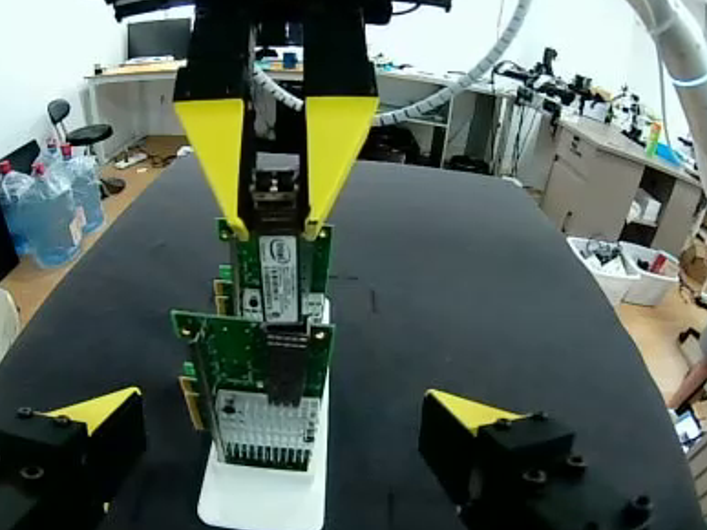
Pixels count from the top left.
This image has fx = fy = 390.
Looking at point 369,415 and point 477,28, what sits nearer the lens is point 369,415.
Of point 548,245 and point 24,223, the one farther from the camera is point 24,223.
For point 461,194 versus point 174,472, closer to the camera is point 174,472.
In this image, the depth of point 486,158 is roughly 2.69 meters.
